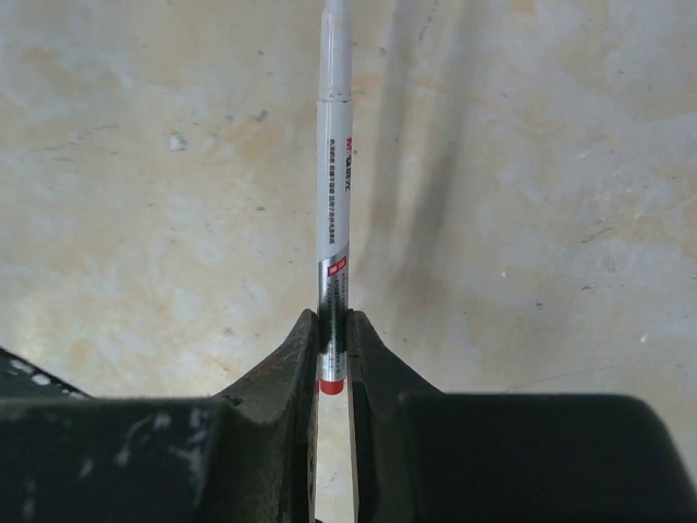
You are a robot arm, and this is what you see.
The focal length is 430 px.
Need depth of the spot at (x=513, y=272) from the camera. 15.8 centimetres.
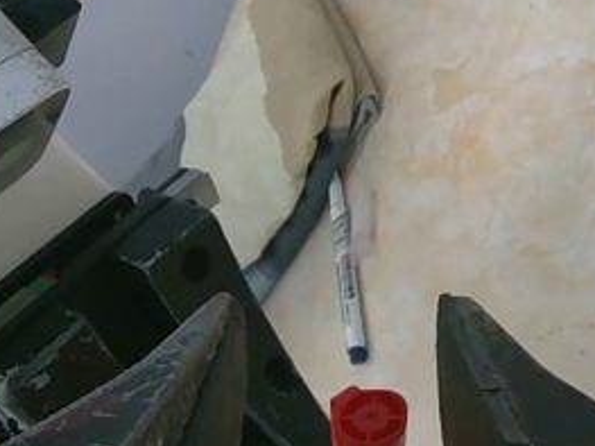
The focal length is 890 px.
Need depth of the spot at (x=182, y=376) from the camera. 10.4 centimetres.
